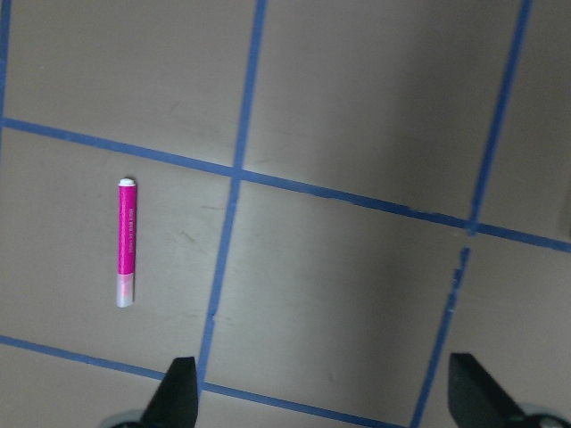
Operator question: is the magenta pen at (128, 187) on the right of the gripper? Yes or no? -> No
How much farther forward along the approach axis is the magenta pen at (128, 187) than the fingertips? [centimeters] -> It's 26.0 cm.
